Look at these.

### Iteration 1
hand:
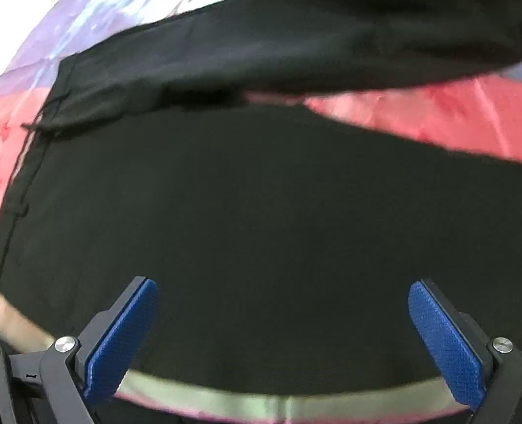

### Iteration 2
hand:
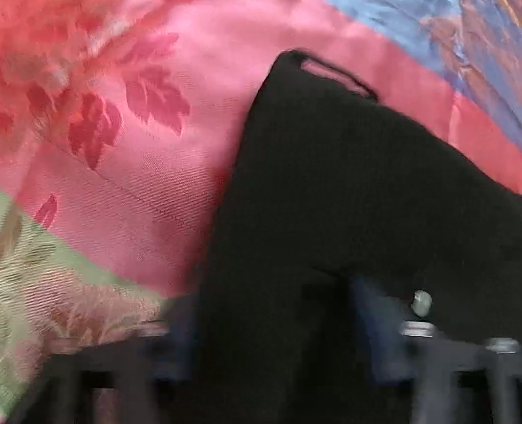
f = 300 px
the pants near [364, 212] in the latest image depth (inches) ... 5.0
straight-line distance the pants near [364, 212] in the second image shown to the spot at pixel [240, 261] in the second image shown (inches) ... 2.3
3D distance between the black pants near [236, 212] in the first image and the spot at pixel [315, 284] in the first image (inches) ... 2.9
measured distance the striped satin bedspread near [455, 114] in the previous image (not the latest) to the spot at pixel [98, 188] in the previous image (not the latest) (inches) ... 13.1
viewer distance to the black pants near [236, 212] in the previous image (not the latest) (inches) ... 8.4
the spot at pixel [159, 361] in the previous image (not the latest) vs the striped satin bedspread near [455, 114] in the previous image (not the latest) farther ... striped satin bedspread near [455, 114] in the previous image (not the latest)
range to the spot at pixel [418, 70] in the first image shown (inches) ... 9.8
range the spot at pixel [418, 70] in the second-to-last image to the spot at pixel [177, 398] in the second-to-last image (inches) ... 14.3
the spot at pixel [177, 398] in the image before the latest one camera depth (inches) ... 7.2
